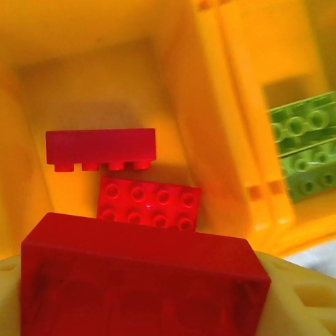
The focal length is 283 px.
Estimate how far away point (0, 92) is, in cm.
15.0
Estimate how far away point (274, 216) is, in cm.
12.7
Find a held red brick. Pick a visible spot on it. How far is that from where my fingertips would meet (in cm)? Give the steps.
Where the fingertips would meet: pixel (139, 269), depth ≈ 9.4 cm
Held red brick: pixel (142, 288), depth ≈ 6.8 cm
Forward = object depth - fingertip depth = 6.8 - 9.4 = -2.6 cm
Right of the fingertips ≈ 0.0 cm
Down from the fingertips ≈ -0.5 cm
Straight-line distance = sqrt(forward^2 + right^2 + down^2) = sqrt((-2.6)^2 + 0.0^2 + (-0.5)^2) = 2.6 cm
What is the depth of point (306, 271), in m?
0.075
